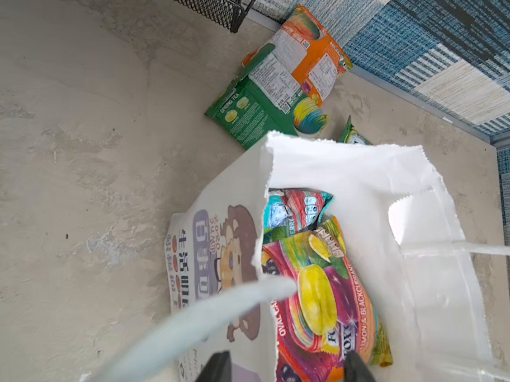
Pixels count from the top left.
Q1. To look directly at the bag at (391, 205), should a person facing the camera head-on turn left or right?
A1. left

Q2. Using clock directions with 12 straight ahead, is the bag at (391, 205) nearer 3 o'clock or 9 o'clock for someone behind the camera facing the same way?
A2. 3 o'clock

